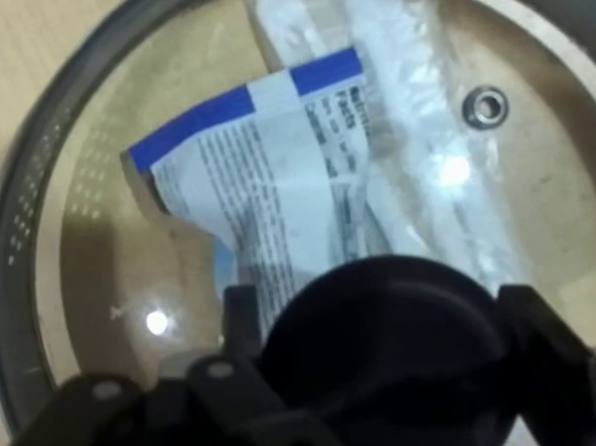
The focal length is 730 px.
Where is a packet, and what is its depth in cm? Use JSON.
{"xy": [295, 168], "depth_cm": 21.3}
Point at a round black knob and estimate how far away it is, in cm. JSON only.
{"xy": [395, 371], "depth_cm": 14.6}
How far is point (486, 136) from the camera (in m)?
0.228
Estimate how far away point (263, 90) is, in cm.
21.1
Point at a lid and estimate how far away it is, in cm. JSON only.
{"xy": [170, 272], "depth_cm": 24.5}
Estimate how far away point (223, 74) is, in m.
0.228
